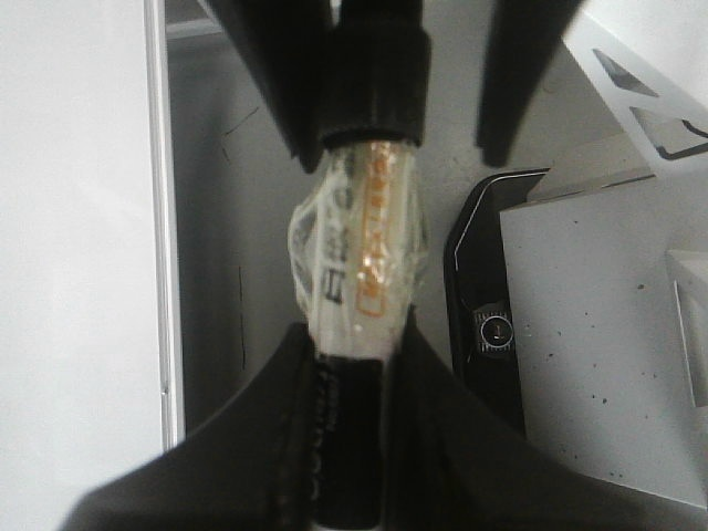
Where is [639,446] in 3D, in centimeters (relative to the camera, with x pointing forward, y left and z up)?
(54.1, -28.2, -20.3)

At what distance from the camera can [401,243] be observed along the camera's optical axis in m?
0.10

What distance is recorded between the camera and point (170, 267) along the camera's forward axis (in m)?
0.41

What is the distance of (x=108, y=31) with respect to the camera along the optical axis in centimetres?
40.2

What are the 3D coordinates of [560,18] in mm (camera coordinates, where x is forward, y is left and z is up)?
(77, -29, 31)

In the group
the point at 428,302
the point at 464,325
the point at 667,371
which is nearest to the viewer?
the point at 667,371

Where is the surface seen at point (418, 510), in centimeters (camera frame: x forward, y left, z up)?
(7.2, -0.8, -3.5)

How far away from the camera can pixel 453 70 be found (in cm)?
110.1

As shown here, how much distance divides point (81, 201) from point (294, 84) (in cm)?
32.0

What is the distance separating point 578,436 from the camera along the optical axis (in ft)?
2.15

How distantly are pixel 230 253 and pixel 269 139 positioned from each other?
0.819 ft

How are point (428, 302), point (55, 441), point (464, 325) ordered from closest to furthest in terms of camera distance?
point (55, 441)
point (464, 325)
point (428, 302)

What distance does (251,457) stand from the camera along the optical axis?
66 millimetres

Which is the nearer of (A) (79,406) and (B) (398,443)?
(B) (398,443)

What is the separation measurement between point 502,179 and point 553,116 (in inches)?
9.08

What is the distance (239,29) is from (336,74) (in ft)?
0.07

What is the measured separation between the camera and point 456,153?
42.44 inches

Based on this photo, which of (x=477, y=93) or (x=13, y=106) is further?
(x=477, y=93)

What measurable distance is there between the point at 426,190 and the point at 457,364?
0.34 meters

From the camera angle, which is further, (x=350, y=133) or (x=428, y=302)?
(x=428, y=302)

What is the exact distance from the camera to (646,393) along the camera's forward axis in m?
0.53

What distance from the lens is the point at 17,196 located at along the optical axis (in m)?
0.33
